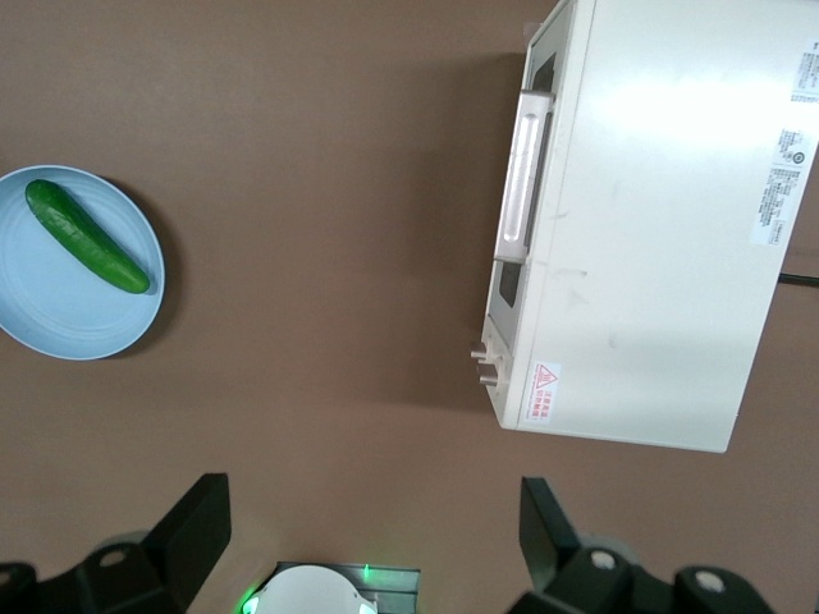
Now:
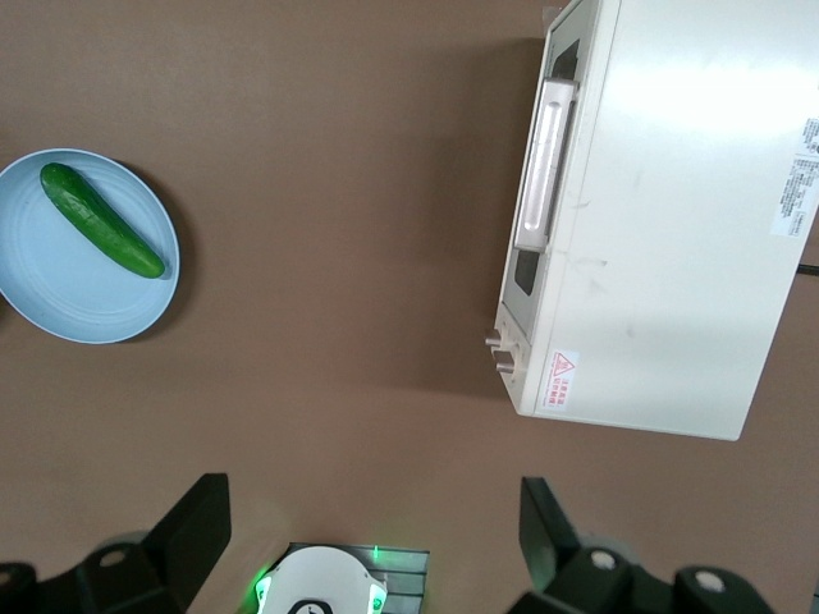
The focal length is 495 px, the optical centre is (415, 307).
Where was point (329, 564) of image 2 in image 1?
[318, 583]
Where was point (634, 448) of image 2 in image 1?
[625, 462]
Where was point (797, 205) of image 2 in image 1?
[776, 214]
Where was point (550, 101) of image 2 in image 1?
[527, 113]
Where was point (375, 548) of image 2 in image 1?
[366, 566]
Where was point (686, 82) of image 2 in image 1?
[661, 93]
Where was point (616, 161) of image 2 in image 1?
[593, 172]
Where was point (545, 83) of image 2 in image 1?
[522, 96]
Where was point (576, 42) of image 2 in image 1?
[553, 56]
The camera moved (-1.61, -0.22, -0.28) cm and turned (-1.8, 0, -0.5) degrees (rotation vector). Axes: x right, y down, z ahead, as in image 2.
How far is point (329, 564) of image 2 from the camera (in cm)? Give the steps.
Same point in image 1: (318, 583)
Lens distortion: small
With the camera's turn undone = (318, 583) rotated by (1.8, 0, 0.5) degrees = (317, 562)
Parallax in x = 317 - 329 = -12 px
Pixels from centre = 317 - 415 = -98 px
Depth = (focal length * move right - pixels from centre * move ahead) / parallax = (495 * (-1.61) - (-98) * (-0.28)) / (-12) = (-796.95 - 27.44) / (-12) = -824.39 / (-12) = 68.7 cm
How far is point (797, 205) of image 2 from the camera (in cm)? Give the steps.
Same point in image 1: (776, 214)
Lens distortion: small
With the camera's turn undone = (776, 214) rotated by (1.8, 0, 0.5) degrees = (779, 201)
Parallax in x = 779 - 797 = -18 px
Pixels from centre = 779 - 415 = 364 px
Depth = (focal length * move right - pixels from centre * move ahead) / parallax = (495 * (-1.61) - 364 * (-0.28)) / (-18) = (-796.95 - (-101.92)) / (-18) = -695.03 / (-18) = 38.6 cm
